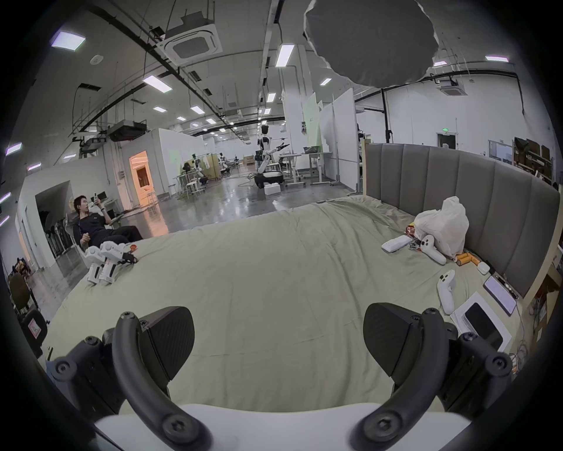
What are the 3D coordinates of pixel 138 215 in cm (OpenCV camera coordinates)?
(-472.5, -33.1, 415.3)

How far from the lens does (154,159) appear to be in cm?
496.1

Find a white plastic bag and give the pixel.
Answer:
(441, 225)

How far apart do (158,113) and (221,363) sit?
8166 millimetres

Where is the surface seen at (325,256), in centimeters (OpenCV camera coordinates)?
(14.4, 10.1, 53.3)

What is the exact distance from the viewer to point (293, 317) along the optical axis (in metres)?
0.34

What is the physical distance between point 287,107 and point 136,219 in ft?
19.87

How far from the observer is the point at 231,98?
5.70 metres

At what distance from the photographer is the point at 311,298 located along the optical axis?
388 millimetres

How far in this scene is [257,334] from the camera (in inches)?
12.25

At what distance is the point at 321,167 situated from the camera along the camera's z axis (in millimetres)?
3993

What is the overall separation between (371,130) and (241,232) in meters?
8.51

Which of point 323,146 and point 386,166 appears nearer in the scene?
point 386,166

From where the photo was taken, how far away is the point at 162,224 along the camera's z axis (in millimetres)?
2958

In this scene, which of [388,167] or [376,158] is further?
[376,158]

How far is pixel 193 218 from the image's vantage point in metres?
2.91

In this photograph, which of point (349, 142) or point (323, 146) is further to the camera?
point (323, 146)

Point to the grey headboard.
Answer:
(458, 192)

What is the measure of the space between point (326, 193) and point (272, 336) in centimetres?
286.7
